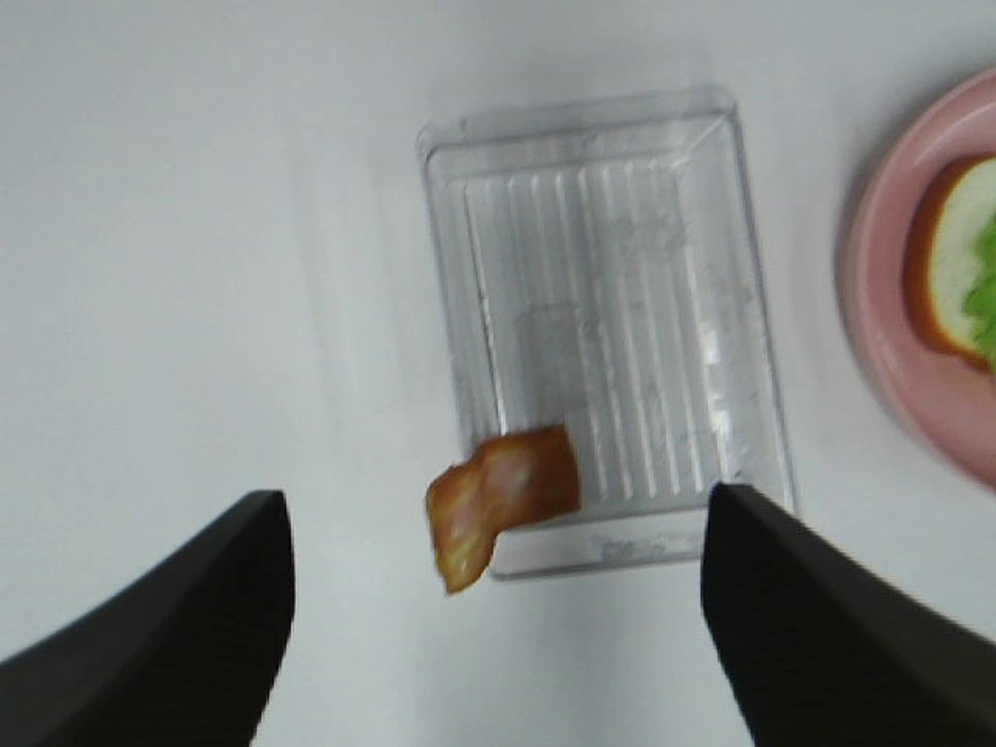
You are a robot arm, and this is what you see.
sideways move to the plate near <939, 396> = Right: 20.8cm
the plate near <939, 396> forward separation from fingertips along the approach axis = 22.1cm
